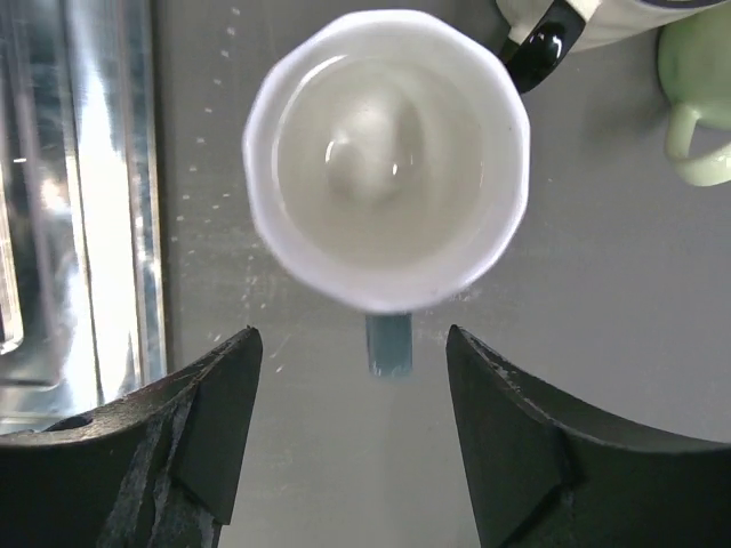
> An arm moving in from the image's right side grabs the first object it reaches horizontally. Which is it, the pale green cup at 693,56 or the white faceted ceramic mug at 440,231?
the pale green cup
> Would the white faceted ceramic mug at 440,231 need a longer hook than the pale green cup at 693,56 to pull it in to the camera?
no
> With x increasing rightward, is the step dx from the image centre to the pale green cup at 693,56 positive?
yes
